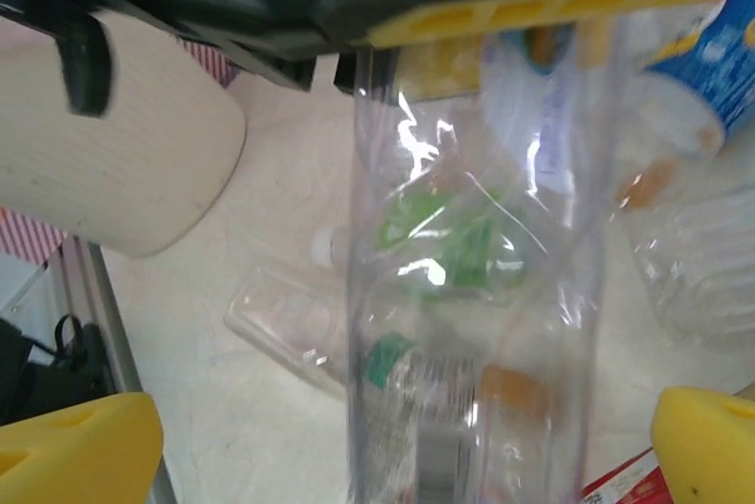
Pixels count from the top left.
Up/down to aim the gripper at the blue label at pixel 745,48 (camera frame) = Up
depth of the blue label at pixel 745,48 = 9.0 inches
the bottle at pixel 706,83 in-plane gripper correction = 5.6 inches right, 1.3 inches up
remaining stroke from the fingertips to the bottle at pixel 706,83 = 6.7 inches
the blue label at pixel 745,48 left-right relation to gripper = Right
